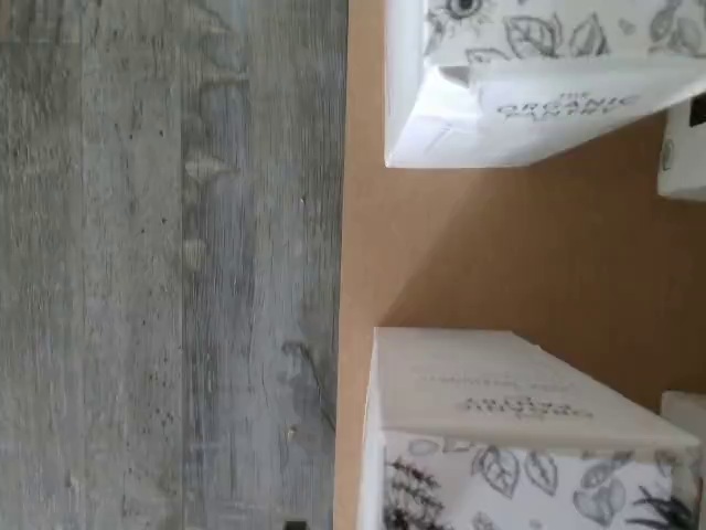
* **farther target (the surface at 686,373, the surface at 335,74):** surface at 335,74
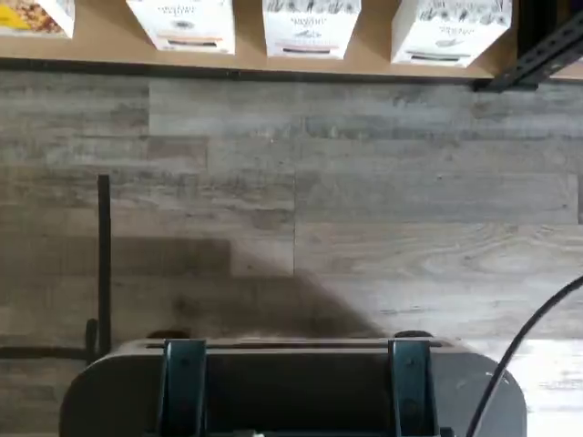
* **farther target (the surface at 380,280, the surface at 130,392):** surface at 380,280
